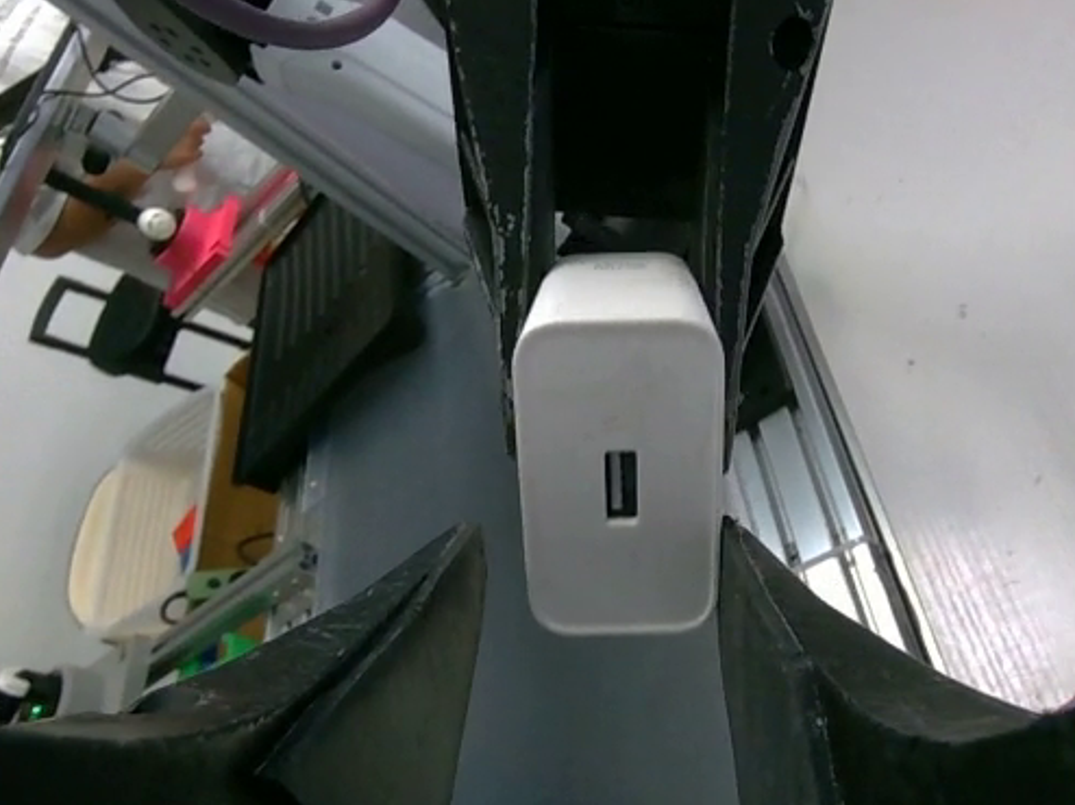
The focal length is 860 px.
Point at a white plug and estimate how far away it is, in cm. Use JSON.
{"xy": [619, 353], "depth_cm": 12.3}
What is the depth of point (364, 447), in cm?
85.6
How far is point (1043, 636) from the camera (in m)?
0.386
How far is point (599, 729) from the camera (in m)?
0.523
